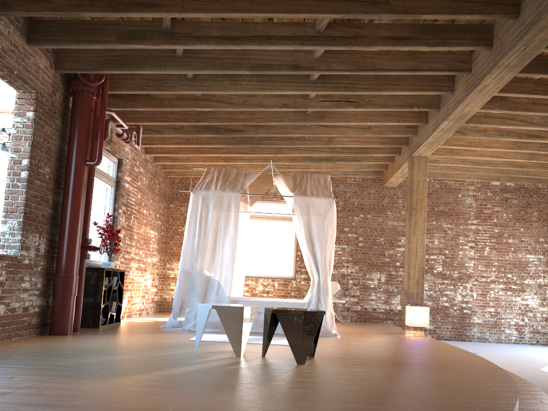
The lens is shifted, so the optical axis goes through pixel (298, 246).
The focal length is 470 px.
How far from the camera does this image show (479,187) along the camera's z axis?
1098 centimetres

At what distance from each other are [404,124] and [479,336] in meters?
5.41

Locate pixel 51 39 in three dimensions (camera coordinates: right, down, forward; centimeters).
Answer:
(-259, -217, 496)

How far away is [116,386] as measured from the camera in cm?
304

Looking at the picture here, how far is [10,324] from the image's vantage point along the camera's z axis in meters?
4.93

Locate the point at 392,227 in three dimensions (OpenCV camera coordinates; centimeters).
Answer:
(218, -43, 1085)

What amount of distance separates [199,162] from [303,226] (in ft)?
11.3

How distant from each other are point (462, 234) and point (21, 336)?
898cm

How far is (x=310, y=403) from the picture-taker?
9.35 feet

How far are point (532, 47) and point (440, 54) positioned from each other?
1283mm

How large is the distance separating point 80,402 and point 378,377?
2.26 metres

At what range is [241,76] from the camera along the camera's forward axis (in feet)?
20.3

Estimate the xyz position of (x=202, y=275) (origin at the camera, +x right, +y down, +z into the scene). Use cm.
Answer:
(-143, 44, 709)

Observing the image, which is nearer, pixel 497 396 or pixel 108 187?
pixel 497 396

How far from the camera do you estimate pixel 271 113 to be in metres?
7.35

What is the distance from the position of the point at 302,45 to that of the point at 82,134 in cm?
289

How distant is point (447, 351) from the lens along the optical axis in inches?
232

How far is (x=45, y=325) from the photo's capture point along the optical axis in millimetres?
5636

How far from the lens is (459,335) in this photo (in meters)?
10.7

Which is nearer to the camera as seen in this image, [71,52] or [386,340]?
[71,52]

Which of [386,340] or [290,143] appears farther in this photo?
[290,143]

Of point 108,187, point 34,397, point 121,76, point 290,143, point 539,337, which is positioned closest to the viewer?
point 34,397

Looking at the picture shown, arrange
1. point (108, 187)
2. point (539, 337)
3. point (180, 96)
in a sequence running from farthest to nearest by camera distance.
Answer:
point (539, 337) > point (108, 187) > point (180, 96)
